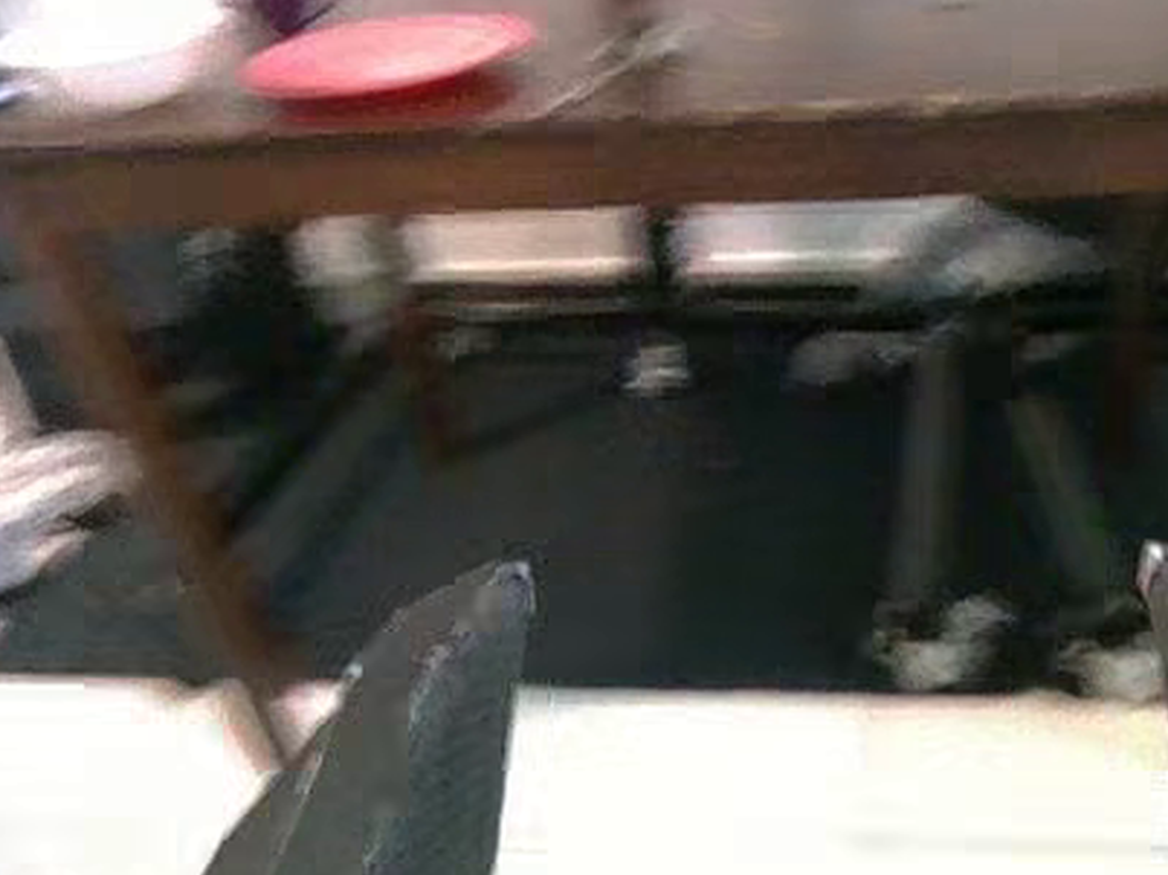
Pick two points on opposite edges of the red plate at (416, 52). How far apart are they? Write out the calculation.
Physical size: about 21.3 cm
Edges: (241, 74), (532, 38)
Apparent size = sqrt((532 - 241)^2 + (74 - 38)^2) = 293 px
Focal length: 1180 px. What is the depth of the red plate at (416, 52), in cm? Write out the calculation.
Depth = focal length * physical size / apparent size = 1180 * 21.3 / 293 = 85.8 cm
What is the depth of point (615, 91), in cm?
82.0
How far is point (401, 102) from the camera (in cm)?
83.1
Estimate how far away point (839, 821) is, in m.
1.039
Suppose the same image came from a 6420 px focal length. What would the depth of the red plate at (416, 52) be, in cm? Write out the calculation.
Depth = focal length * physical size / apparent size = 6420 * 21.3 / 293 = 466.7 cm
